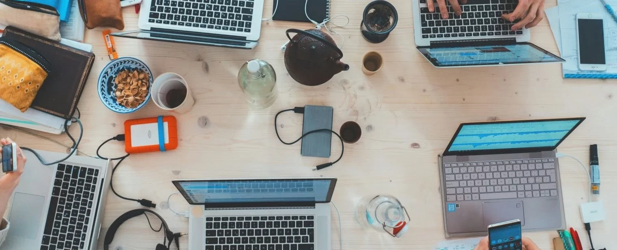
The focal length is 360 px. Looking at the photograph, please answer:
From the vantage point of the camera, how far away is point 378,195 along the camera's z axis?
1023 mm

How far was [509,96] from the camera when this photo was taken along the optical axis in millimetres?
1079

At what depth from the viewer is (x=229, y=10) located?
1.01 meters

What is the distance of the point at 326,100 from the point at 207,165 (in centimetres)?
39

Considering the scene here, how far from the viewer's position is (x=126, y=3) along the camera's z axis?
105cm

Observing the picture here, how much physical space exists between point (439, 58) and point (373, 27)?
0.68 feet

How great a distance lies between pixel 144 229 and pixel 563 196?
3.94ft

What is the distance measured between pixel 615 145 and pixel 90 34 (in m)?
1.59

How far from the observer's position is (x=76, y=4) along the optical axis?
107cm

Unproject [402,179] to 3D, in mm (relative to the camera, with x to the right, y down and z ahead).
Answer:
(270, 157, 1039)

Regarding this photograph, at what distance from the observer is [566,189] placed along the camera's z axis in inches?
41.1

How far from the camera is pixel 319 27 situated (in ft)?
3.57

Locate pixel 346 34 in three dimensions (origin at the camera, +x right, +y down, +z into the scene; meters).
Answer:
(0.12, -0.27, 1.09)

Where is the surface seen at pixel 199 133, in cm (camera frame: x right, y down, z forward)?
(-32, 2, 105)

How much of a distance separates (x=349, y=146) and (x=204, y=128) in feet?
1.40

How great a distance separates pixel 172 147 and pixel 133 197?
0.18 m

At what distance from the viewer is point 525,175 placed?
3.35ft

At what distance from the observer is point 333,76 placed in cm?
106
